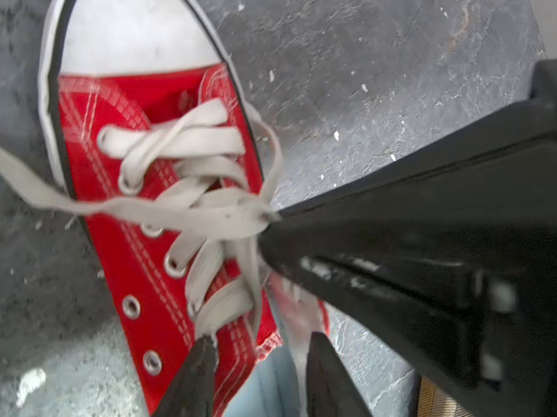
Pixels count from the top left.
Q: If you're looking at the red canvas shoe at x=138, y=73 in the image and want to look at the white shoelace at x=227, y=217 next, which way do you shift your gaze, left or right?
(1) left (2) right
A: 2
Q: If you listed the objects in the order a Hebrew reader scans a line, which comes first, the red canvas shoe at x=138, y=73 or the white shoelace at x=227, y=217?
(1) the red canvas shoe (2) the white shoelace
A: 2
